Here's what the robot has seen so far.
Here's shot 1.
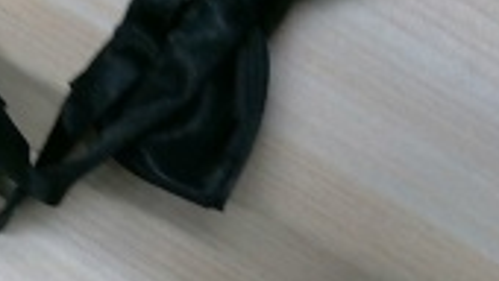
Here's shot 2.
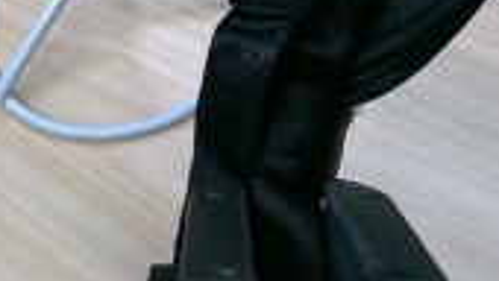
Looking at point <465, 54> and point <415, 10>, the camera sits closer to point <415, 10>.
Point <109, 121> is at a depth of 9.8 in.
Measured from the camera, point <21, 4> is 11.2 in away.
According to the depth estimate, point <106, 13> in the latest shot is 10.7 in from the camera.
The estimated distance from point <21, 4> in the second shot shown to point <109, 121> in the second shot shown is 3.1 in.
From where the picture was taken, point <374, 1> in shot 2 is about 3.9 in away.
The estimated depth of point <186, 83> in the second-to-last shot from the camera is 5.3 in.
